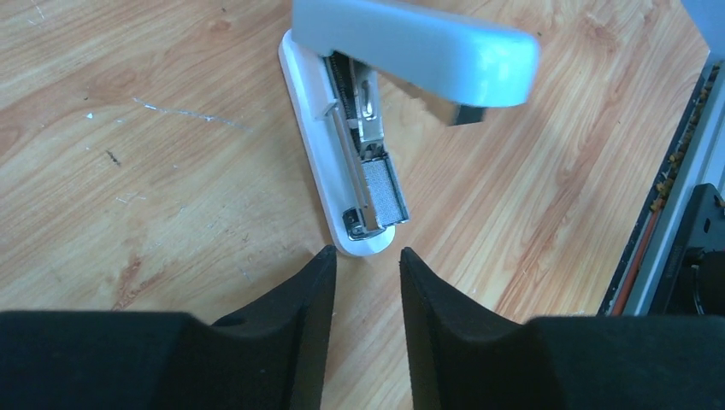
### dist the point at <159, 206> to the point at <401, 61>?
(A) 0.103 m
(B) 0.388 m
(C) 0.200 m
A

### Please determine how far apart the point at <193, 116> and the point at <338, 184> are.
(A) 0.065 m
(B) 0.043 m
A

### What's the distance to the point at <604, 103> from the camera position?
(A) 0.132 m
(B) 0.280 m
B

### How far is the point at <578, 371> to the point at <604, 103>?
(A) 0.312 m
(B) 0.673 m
A

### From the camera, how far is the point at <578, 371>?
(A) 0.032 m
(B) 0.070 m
A

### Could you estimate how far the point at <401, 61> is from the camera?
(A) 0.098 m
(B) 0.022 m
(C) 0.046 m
A

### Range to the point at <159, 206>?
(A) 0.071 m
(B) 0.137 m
B

